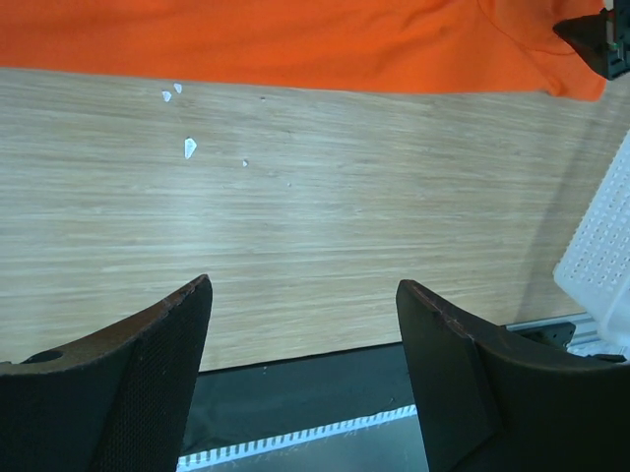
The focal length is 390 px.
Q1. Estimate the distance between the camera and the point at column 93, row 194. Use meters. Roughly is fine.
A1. 0.29 m

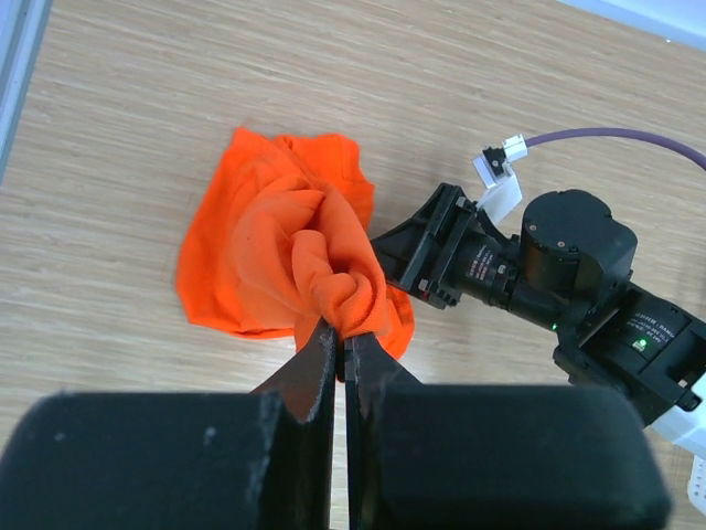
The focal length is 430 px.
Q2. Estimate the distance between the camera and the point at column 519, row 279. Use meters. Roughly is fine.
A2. 0.35 m

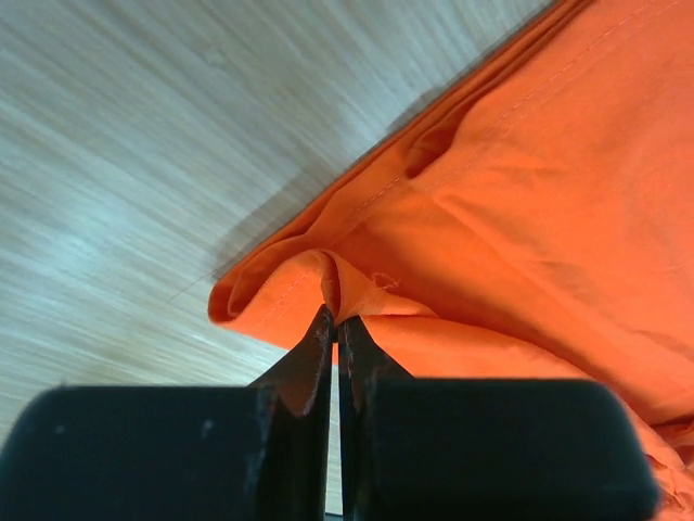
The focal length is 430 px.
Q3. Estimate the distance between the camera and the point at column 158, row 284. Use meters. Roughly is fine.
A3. 0.18 m

